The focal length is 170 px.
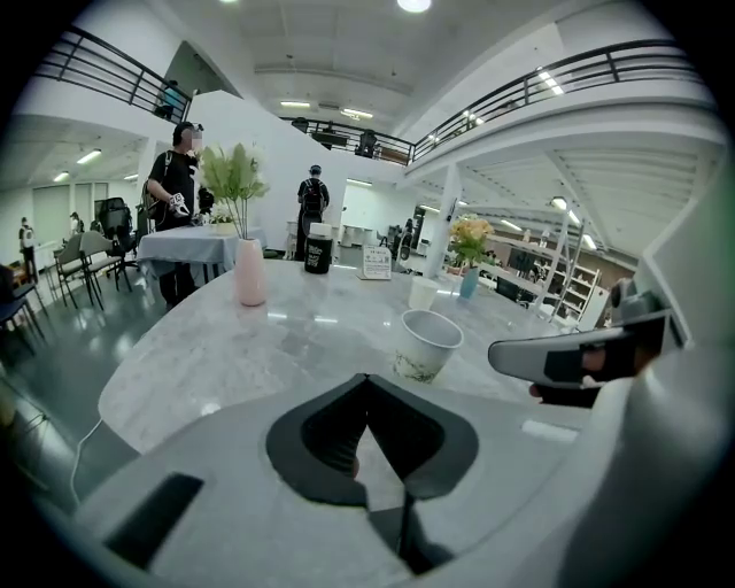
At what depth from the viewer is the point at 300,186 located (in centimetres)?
274.7

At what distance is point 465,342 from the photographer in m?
0.326

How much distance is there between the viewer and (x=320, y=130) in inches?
148.43

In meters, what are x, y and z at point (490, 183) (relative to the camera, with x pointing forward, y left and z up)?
(3.171, -2.864, 2.480)

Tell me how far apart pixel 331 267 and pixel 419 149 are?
5526 millimetres

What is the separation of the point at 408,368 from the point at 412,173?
5.258 metres

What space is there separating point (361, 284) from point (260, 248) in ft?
1.031

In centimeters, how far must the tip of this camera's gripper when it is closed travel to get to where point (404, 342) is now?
8.5

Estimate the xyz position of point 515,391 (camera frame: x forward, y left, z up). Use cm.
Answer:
(20.7, -23.9, -16.6)

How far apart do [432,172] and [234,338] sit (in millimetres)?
4467

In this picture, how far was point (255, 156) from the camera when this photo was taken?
0.709ft

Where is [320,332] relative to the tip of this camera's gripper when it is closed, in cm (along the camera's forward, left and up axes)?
(17.2, 8.7, -1.9)

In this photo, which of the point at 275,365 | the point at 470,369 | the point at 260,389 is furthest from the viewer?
the point at 470,369

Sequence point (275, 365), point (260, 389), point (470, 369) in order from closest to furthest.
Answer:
point (260, 389) → point (275, 365) → point (470, 369)

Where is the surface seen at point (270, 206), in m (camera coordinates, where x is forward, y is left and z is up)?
(2.877, 1.859, 1.591)

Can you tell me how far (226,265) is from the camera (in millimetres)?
829

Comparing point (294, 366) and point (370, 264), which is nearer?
point (294, 366)

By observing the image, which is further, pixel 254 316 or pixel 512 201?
pixel 512 201

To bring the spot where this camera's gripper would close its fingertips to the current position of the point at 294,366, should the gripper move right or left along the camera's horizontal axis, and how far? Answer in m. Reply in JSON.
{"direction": "left", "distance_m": 0.103}

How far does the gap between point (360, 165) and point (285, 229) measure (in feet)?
9.397

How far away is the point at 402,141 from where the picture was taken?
13.701 feet

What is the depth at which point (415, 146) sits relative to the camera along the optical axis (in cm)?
425.6

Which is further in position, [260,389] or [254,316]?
[254,316]

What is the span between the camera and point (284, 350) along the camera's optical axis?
22.5 centimetres

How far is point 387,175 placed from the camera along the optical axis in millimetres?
4493

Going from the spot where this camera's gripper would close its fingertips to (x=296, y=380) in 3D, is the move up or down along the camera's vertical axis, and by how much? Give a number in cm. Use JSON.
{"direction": "down", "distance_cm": 5.6}

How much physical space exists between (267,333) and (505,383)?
400 millimetres
